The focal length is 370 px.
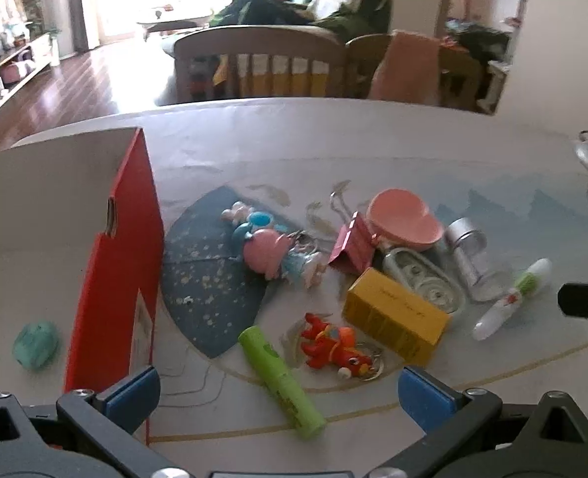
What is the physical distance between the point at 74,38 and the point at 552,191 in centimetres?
479.6

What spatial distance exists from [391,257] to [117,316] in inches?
8.10

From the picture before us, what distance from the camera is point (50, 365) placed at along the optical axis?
20.7cm

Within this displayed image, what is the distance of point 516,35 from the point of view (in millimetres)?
2253

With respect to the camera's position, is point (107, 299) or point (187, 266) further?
point (187, 266)

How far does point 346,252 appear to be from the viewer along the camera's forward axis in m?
0.278

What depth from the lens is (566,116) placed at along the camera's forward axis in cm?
82.0

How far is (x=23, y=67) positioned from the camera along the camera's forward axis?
2.481 meters

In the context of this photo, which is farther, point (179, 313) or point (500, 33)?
point (500, 33)

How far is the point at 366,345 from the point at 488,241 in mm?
189

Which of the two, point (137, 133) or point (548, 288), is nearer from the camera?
point (137, 133)

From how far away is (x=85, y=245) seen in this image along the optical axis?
29.2 centimetres

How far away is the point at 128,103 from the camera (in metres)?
2.298

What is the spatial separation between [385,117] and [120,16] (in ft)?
14.715

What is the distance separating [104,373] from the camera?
0.140 metres

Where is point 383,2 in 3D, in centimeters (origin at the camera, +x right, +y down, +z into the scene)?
(48.5, -128.0, 166.5)

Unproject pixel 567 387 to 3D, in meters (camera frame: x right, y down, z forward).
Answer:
(0.226, 0.112, 0.224)

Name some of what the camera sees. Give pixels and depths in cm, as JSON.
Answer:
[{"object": "green tube", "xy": [281, 381], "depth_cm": 20.8}, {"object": "red box", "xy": [111, 267], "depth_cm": 16.7}]
